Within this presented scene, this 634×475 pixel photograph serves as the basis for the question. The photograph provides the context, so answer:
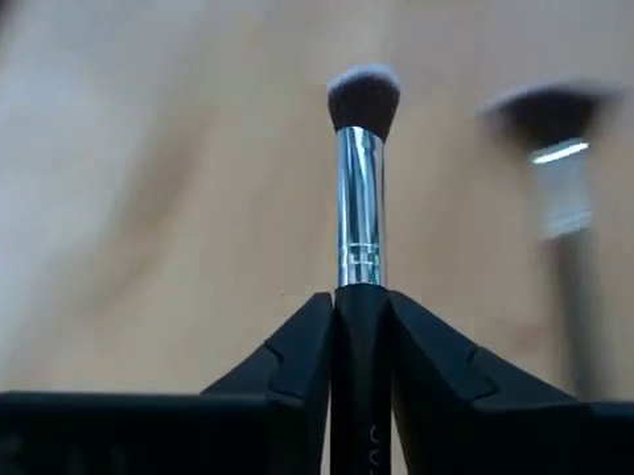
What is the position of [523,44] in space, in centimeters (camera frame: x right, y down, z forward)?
(10.0, -9.4, 20.9)

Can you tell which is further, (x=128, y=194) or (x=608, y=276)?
(x=128, y=194)

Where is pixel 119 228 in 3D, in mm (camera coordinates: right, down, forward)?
(-115, -5, 246)

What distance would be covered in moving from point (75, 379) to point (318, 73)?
0.688 ft

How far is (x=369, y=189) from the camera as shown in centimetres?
10.7

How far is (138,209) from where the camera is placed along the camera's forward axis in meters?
0.25

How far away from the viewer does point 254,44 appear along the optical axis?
269 millimetres

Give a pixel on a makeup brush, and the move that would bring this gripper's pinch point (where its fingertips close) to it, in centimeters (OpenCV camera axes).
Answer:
(361, 158), offset (0.3, -4.0, 0.0)

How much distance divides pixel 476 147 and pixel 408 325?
0.443 feet

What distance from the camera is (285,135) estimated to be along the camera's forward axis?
23.3 centimetres

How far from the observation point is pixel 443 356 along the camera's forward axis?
0.07 meters

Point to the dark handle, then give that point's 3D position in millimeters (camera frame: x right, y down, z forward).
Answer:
(361,331), at (9, 20, 90)

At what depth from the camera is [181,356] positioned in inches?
7.96

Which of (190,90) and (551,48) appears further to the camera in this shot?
(190,90)

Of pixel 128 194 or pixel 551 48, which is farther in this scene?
pixel 128 194

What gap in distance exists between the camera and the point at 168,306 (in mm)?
215

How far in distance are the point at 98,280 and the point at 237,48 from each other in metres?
0.17

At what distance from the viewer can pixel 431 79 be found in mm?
217

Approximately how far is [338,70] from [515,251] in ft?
0.45
